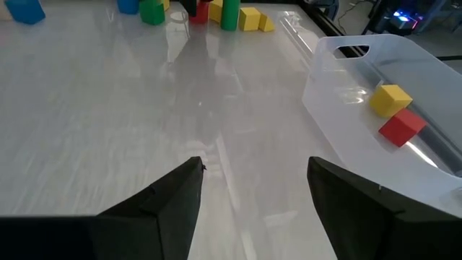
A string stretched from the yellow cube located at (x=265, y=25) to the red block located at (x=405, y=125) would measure 0.292 meters.
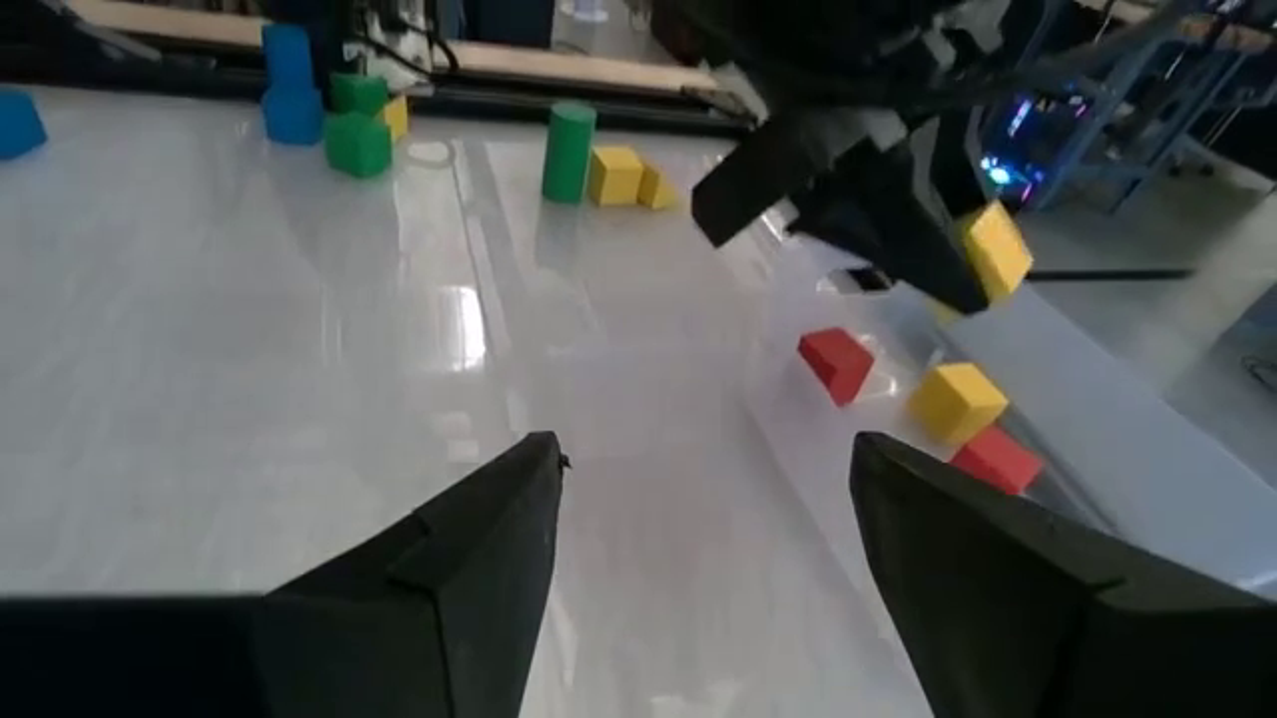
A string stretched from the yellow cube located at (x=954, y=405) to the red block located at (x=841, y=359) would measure 0.067 meters.
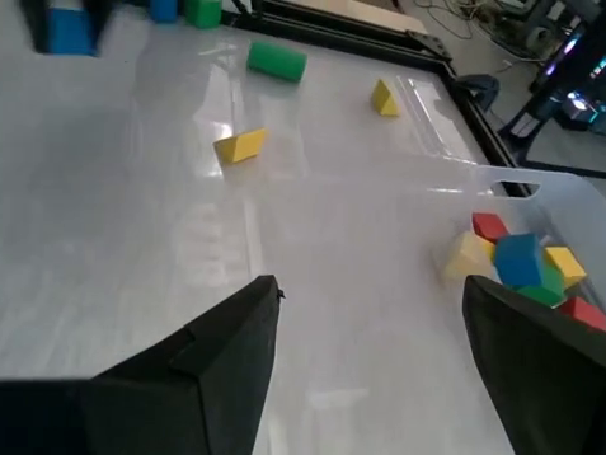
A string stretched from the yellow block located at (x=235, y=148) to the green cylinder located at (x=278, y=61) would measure 0.151 meters.
